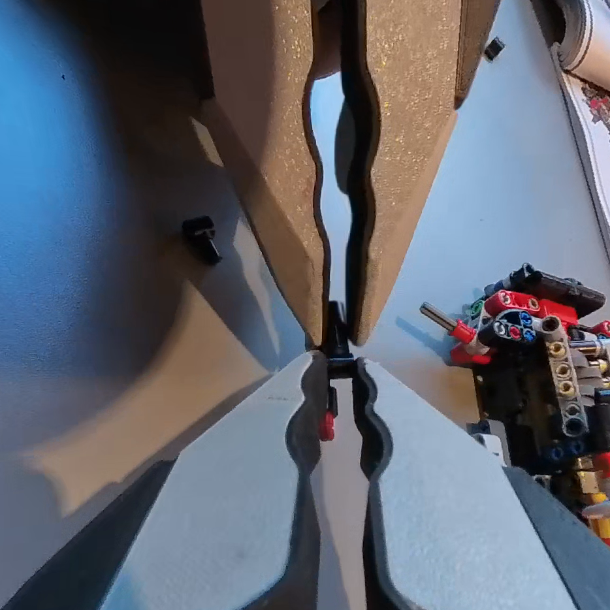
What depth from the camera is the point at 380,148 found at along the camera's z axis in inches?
5.50

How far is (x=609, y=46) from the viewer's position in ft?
1.272

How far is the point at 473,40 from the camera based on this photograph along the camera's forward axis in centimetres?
14.3

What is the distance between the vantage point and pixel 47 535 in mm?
125

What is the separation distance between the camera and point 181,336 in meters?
0.169

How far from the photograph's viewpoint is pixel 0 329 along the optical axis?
0.148m

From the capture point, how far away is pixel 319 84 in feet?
0.864

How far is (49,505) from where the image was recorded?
0.423 ft
